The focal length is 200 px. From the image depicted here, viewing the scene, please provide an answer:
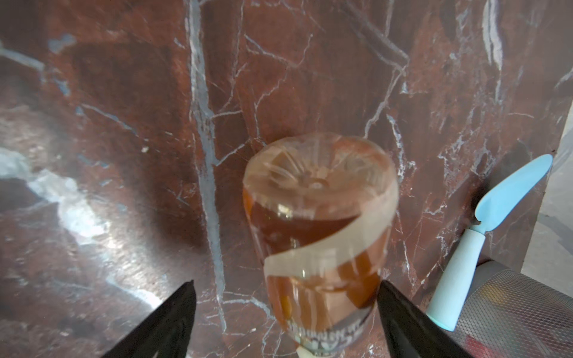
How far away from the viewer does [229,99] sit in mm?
94

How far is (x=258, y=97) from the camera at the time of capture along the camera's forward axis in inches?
3.90

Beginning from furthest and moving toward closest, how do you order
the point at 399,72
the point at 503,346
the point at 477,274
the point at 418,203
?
1. the point at 477,274
2. the point at 503,346
3. the point at 418,203
4. the point at 399,72

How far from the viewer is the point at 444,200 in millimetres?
196

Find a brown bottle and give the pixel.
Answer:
[319,223]

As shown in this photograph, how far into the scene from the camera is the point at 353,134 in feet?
0.423

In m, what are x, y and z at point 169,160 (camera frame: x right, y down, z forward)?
(-0.053, -0.008, 0.092)

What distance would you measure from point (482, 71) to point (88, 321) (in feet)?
0.988

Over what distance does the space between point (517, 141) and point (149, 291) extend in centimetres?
35.7

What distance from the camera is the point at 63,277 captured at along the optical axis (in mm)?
88

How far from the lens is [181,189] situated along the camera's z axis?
9.7cm

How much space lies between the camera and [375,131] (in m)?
0.136

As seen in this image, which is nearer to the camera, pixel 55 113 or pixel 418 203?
pixel 55 113

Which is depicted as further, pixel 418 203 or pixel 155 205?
pixel 418 203

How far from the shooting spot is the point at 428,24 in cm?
12.7

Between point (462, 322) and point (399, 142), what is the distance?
0.822ft

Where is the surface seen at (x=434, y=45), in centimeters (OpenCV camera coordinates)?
(10.0, -8.3, 13.4)

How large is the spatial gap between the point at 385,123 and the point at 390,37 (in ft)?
0.155
